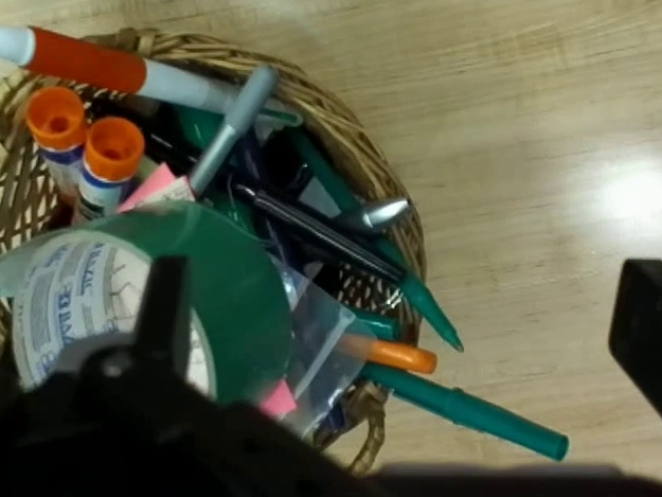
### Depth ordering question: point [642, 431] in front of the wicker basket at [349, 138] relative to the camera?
nope

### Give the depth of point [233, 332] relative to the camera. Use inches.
9.1 inches

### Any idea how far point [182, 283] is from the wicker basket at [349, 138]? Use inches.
5.5 inches

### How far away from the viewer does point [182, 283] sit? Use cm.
14.1 centimeters

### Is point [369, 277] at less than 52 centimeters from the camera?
yep

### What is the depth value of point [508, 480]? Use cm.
9.8 centimeters

